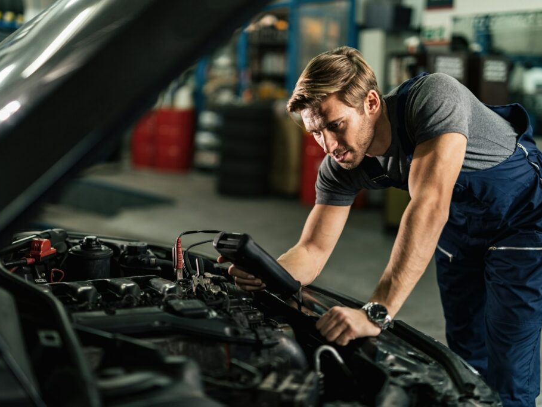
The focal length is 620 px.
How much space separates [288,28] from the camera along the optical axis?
8522mm

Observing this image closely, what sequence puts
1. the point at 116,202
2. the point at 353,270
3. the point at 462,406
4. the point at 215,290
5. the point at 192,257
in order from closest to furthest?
the point at 462,406 → the point at 215,290 → the point at 192,257 → the point at 353,270 → the point at 116,202

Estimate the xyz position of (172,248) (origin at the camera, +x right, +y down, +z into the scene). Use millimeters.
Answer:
(-335, 153, 2101)

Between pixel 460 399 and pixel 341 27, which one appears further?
pixel 341 27

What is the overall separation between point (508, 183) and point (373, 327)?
2.49 ft

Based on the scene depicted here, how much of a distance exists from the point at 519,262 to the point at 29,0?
9547 mm

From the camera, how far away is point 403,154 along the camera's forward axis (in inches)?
73.8

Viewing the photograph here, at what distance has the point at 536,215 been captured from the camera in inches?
78.5

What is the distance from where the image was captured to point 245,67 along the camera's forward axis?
8721 millimetres

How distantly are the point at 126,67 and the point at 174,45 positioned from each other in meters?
0.09

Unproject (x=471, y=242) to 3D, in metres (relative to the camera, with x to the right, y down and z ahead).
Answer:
(0.67, 0.13, 2.10)

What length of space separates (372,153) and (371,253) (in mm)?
3122

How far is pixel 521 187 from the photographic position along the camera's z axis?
1.98 metres

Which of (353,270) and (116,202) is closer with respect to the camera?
(353,270)

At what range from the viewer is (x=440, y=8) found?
20.6ft

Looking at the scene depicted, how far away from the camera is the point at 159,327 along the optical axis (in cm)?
134

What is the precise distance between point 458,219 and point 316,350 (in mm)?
944

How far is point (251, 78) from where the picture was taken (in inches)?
356

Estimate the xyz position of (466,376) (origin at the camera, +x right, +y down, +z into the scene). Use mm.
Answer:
(436, 385, 1396)

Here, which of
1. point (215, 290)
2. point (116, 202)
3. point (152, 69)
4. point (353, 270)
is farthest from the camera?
point (116, 202)

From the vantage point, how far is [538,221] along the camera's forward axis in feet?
6.53

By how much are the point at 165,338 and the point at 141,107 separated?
52 centimetres

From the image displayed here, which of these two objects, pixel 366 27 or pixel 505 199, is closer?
pixel 505 199
